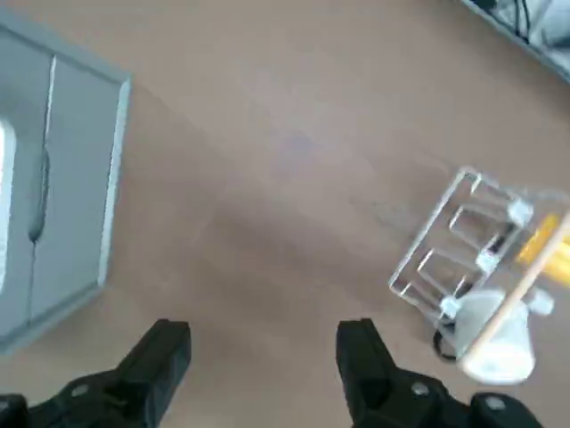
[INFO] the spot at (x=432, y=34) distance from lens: 510 millimetres
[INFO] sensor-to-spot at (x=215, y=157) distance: 541 millimetres
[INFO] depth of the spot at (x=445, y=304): 416 millimetres
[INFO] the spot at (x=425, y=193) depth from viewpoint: 548 millimetres
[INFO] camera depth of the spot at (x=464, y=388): 601 millimetres
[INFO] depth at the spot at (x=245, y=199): 552 millimetres
